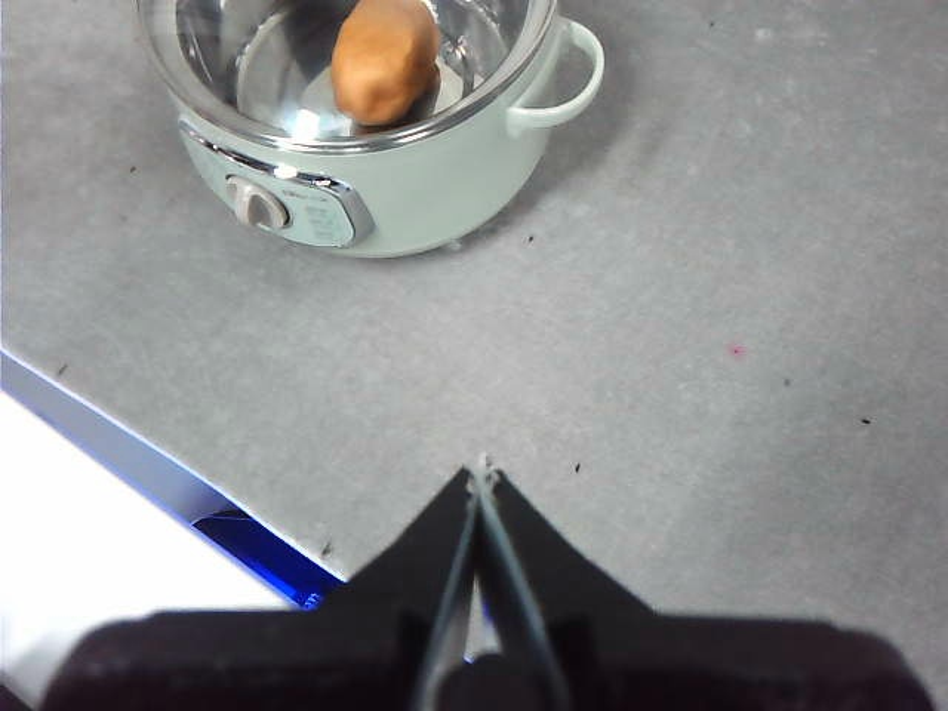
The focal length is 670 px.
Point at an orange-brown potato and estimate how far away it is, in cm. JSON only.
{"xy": [390, 37], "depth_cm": 39.8}
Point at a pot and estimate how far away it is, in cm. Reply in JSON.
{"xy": [307, 177], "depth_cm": 36.1}
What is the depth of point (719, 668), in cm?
5.3
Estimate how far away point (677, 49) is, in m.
0.525
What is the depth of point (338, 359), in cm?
44.9
